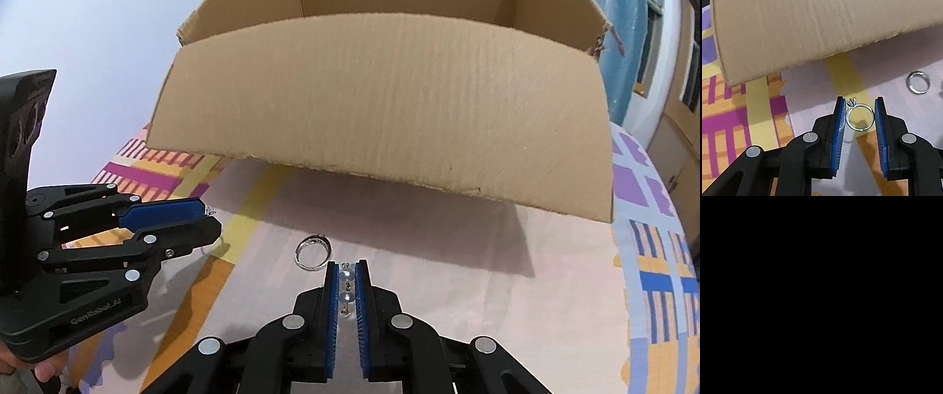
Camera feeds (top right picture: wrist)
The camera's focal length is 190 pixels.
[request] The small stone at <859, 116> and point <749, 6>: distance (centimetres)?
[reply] Around 11.9 centimetres.
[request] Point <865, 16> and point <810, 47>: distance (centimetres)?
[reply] Around 4.0 centimetres.
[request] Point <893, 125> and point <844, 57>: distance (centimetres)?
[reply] Around 11.2 centimetres.
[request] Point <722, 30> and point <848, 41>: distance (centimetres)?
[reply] Around 8.3 centimetres.
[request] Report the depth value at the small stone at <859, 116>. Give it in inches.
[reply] About 6.1 inches from the camera.
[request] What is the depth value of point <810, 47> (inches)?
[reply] Close to 4.2 inches.
